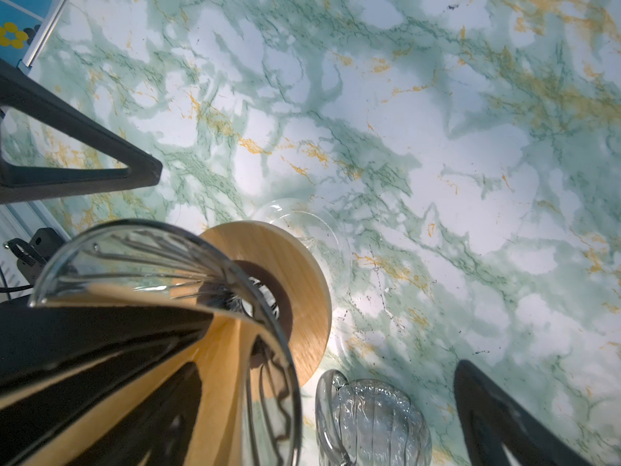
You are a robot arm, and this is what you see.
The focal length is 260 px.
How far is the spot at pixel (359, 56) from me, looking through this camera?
23.3 cm.
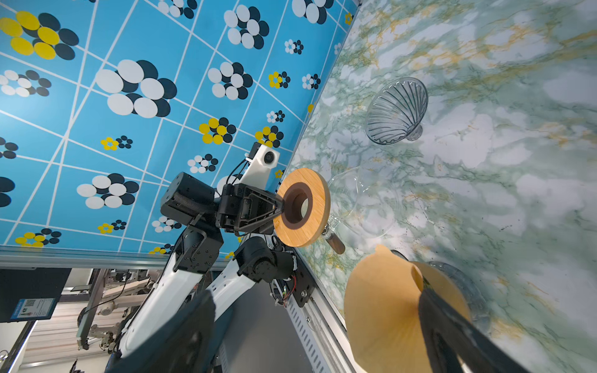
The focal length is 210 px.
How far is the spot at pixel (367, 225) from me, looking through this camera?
42.5 cm.
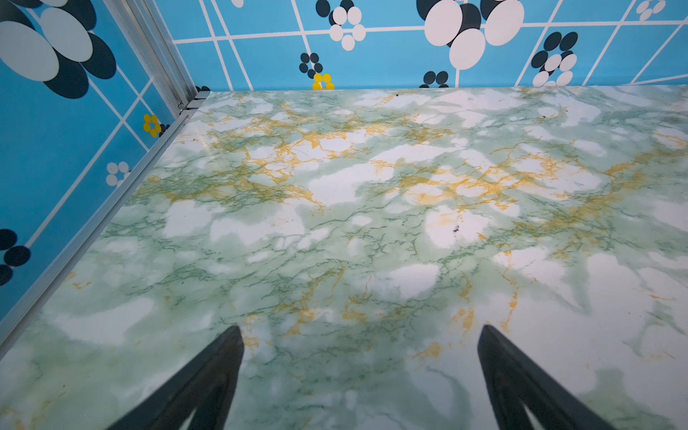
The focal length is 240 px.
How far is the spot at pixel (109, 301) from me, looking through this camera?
17.9 cm.
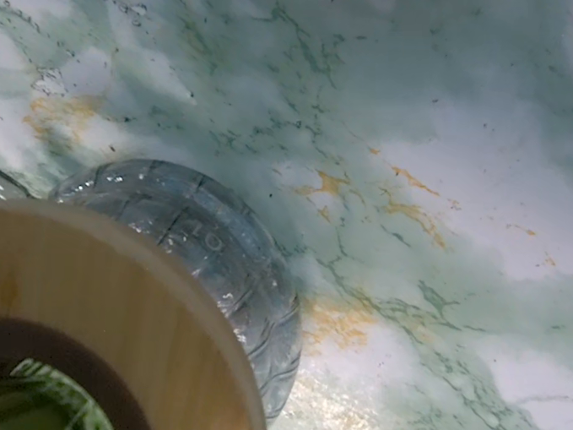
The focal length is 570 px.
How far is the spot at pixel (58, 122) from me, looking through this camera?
21.3 cm.
